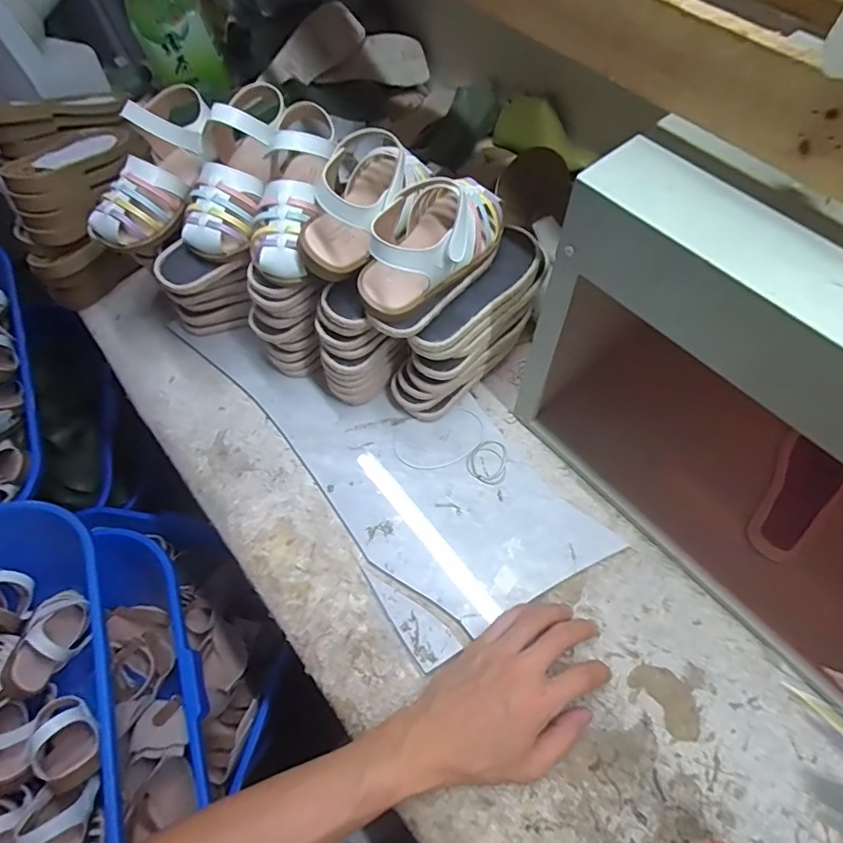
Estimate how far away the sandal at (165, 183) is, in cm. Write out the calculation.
Opposite edges: (179, 84), (126, 254)
Actual size ≈ 15.7 cm
Size in pixels = √((179 − 126)² + (254 − 84)²) = 178 px
Focal length ≈ 500 px
Distance from the camera = focal length × actual size ÷ size in pixels = 500 × 15.7 ÷ 178 = 44.1 cm
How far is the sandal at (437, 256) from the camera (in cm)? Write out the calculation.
Opposite edges: (358, 293), (494, 194)
Actual size ≈ 13.3 cm
Size in pixels = √((494 − 358)² + (293 − 194)²) = 168 px
Distance from the camera = focal length × actual size ÷ size in pixels = 500 × 13.3 ÷ 168 = 39.6 cm
